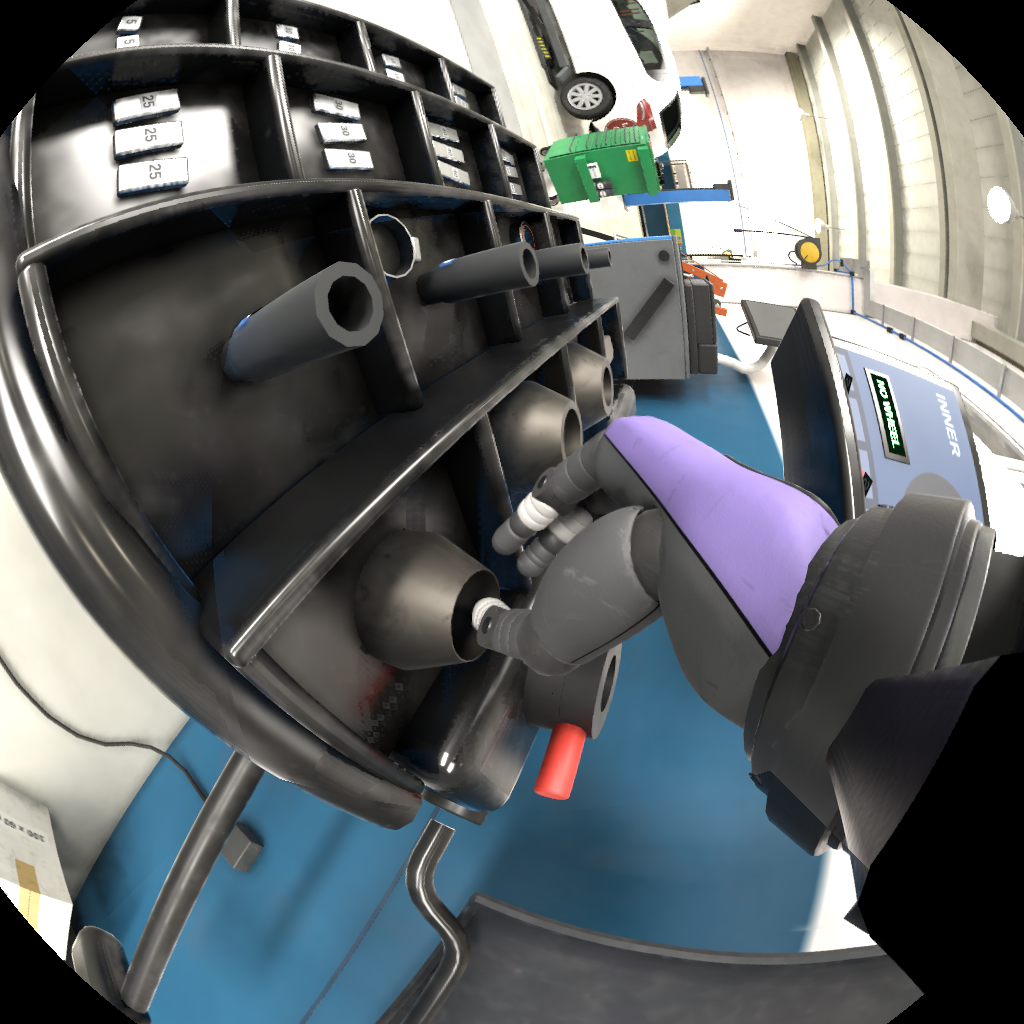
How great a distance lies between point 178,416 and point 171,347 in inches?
1.07

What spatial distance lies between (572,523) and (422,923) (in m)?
0.639

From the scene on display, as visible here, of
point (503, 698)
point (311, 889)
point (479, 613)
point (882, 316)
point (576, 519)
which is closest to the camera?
point (479, 613)

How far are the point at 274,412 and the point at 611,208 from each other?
7448 millimetres

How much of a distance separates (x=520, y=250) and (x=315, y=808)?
0.842m

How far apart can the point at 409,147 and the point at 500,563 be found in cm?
33.8

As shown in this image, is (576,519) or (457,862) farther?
(457,862)

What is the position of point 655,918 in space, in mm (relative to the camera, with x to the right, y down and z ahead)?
(194, 548, 277)

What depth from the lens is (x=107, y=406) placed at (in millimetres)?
74

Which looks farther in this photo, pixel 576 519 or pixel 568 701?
pixel 568 701

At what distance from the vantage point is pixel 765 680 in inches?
1.79

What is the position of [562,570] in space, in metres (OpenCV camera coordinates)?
(0.012, 0.014, 0.092)

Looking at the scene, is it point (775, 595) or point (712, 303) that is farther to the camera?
point (712, 303)

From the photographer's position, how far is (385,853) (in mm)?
420

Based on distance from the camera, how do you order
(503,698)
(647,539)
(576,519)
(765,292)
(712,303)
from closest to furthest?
(647,539) → (576,519) → (503,698) → (712,303) → (765,292)

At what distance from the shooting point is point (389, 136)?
192mm

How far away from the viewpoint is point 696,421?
1.351m

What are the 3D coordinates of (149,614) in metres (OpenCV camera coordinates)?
(-0.100, 0.028, 0.069)

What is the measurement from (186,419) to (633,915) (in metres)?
0.675

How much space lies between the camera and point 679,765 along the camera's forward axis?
18.35 inches

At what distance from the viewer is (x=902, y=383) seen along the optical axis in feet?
0.763

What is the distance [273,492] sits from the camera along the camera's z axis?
0.146 meters

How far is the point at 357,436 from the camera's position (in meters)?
0.190
